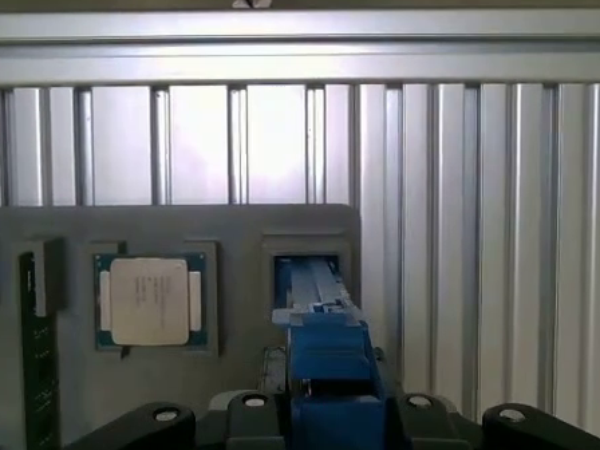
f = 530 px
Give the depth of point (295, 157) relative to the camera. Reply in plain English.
Point (295, 157) sits about 267 mm away.
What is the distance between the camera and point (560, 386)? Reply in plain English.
Around 280 mm.
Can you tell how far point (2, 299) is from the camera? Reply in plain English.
About 262 mm from the camera.
